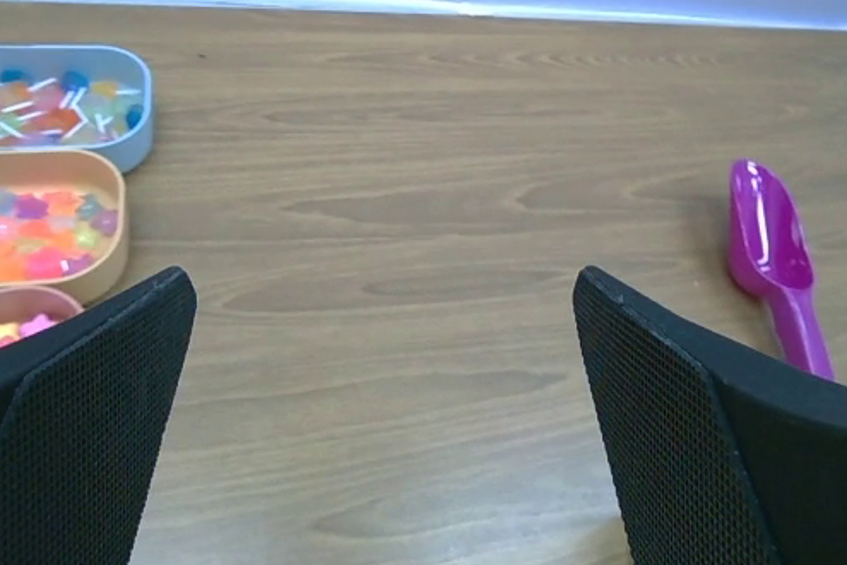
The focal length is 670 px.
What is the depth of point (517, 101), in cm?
62.6
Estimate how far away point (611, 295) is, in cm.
12.7
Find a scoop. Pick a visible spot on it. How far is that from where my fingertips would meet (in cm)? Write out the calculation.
Where the fingertips would meet: pixel (379, 284), depth: about 14.9 cm
Scoop: pixel (767, 259), depth: about 52.0 cm
Ahead = object depth - fingertip depth = 52.0 - 14.9 = 37.1 cm
Right of the fingertips: about 28.7 cm
Down from the fingertips: about 2.8 cm
Straight-line distance = sqrt(ahead^2 + right^2 + down^2) = sqrt(37.1^2 + 28.7^2 + 2.8^2) = 47.0 cm
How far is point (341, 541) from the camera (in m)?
0.373
